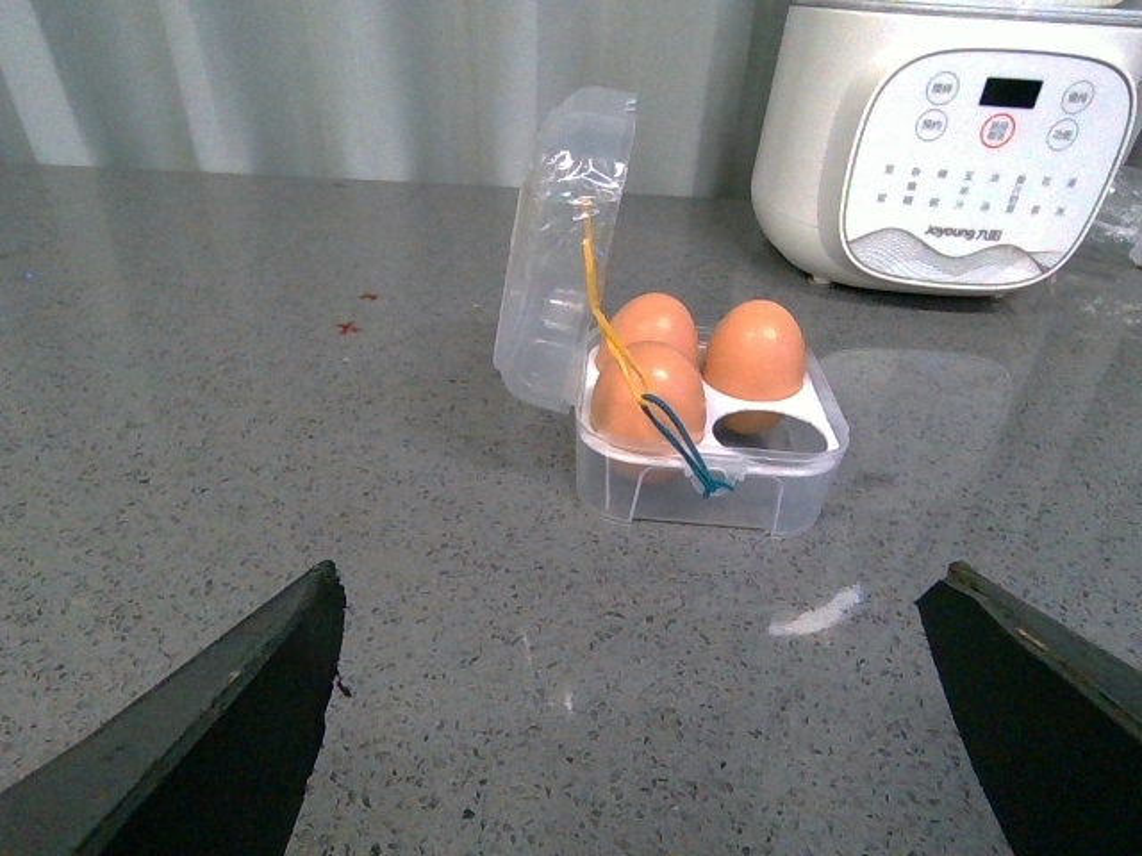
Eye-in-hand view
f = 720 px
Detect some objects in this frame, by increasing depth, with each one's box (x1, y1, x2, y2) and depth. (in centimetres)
clear plastic egg container: [575, 346, 848, 537]; 24.5 cm
brown egg: [591, 341, 707, 455]; 25.1 cm
brown egg: [703, 300, 807, 433]; 28.0 cm
brown egg: [596, 292, 699, 369]; 28.3 cm
white rice cooker: [751, 0, 1142, 294]; 40.2 cm

